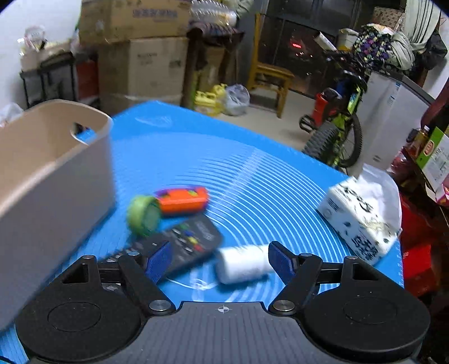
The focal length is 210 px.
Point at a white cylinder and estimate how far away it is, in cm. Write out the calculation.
Position in the image: (245, 263)
Endpoints: (241, 246), (246, 281)
Size in pixels = √((246 − 241)² + (281 − 246)²) = 35 px
True size ≈ 3.6 cm
Distance = focal length × true size / size in pixels = 210 × 3.6 / 35 = 21.6 cm
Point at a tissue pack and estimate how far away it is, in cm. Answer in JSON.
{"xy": [356, 220], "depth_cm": 25.2}
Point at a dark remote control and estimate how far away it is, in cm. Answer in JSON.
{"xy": [195, 238], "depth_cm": 22.1}
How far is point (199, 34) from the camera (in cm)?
84.9
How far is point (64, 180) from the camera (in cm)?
14.6
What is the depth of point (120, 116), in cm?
43.9
